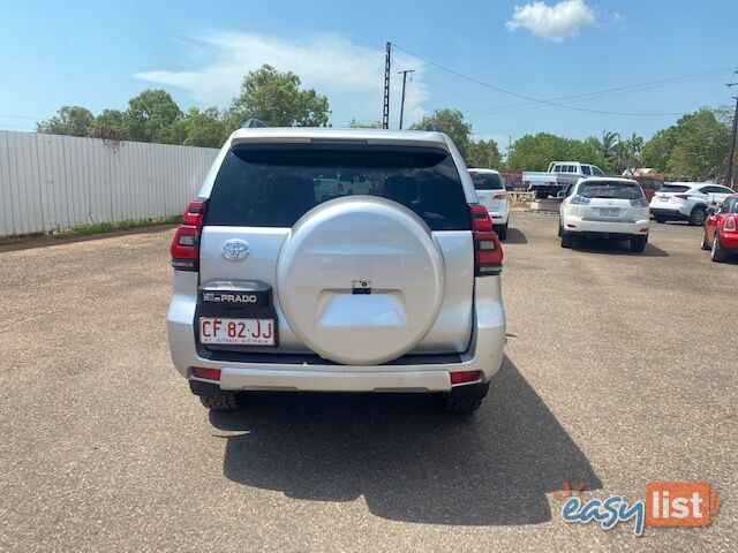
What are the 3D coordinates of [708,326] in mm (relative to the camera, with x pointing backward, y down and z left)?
(-6930, 583, -3949)

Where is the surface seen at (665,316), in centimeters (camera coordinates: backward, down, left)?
(-739, 49, -368)

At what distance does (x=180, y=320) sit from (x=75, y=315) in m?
4.24

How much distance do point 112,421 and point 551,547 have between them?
286cm

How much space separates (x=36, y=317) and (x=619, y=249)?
1203 cm

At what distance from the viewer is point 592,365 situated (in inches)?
211

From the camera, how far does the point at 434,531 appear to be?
9.27ft

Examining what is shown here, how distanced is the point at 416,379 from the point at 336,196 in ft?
3.62

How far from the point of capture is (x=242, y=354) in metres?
3.24

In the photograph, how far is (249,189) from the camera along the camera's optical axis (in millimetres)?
3377

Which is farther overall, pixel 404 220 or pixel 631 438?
pixel 631 438

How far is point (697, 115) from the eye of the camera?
206 feet

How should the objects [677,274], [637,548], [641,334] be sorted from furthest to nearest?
[677,274]
[641,334]
[637,548]

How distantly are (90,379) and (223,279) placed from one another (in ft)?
7.37

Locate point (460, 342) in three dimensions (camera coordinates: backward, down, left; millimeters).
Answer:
(-3305, 368, -508)

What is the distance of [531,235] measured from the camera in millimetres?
16578

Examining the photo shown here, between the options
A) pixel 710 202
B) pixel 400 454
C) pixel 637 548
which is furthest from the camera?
pixel 710 202

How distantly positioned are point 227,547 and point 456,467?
1379 millimetres

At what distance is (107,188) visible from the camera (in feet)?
52.4

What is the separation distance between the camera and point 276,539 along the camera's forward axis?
8.98ft

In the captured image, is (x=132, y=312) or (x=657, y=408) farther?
(x=132, y=312)

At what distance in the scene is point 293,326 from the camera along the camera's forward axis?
311cm
